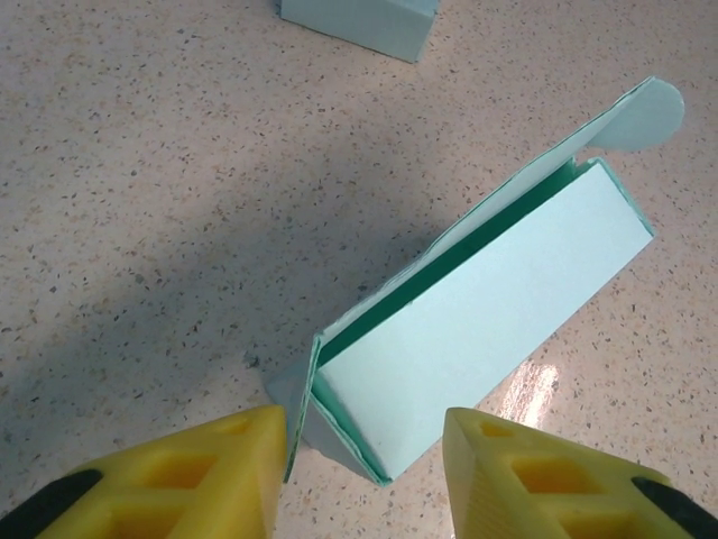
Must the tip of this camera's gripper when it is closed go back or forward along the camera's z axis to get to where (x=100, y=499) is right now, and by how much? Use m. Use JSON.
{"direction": "back", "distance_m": 0.036}

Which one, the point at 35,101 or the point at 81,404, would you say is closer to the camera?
the point at 81,404

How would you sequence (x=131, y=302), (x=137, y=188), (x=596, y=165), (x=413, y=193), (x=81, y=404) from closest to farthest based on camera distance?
(x=596, y=165), (x=81, y=404), (x=131, y=302), (x=137, y=188), (x=413, y=193)

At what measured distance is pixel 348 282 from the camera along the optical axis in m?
0.25

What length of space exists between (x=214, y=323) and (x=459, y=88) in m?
0.24

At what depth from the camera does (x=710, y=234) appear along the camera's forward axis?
0.33 m

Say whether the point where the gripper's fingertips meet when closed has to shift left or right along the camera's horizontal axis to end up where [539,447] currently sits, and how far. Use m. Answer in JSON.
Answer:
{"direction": "right", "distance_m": 0.028}

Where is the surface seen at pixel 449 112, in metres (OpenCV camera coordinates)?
(0.065, -0.111, 0.311)

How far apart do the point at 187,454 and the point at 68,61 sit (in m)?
0.28

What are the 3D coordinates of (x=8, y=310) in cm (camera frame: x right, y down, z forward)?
(-16.6, 2.0, 20.5)

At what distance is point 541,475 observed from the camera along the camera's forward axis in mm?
71

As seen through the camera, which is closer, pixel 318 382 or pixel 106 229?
pixel 318 382

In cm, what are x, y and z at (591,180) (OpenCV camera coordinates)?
(9.4, -3.6, 17.4)

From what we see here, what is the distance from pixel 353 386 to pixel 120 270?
0.16 metres

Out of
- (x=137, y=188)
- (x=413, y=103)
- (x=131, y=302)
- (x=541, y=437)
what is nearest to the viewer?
(x=541, y=437)

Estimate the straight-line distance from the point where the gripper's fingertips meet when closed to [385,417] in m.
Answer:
0.03

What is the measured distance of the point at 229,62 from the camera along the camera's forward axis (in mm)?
284

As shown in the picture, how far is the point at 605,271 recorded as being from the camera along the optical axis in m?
0.16

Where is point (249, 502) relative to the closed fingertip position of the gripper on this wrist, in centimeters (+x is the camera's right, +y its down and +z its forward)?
(-1.8, 0.2, -2.5)

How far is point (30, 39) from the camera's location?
10.14 inches

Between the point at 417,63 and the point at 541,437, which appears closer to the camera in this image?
the point at 541,437

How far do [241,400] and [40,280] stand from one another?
115mm

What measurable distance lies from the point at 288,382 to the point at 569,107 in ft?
0.99

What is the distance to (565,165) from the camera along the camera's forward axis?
17.5 cm

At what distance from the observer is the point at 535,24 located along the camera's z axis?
369mm

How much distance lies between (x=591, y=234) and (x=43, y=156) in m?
0.27

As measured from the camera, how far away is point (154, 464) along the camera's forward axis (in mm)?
68
